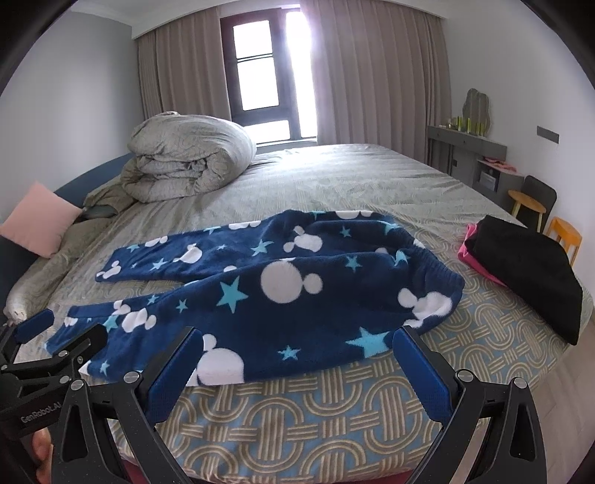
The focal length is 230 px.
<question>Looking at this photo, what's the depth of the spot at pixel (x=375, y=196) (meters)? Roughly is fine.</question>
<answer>Around 0.65 meters.</answer>
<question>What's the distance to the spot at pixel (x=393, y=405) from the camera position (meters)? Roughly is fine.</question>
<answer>Around 0.19 meters.</answer>
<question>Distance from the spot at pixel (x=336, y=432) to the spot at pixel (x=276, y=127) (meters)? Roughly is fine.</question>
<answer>Around 2.95 meters.</answer>
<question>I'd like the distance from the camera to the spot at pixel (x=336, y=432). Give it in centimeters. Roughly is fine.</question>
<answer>Around 18 centimeters.</answer>
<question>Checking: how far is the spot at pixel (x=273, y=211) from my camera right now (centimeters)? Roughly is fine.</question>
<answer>Around 64 centimeters.</answer>
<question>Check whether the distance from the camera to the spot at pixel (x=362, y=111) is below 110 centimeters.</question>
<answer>No.</answer>
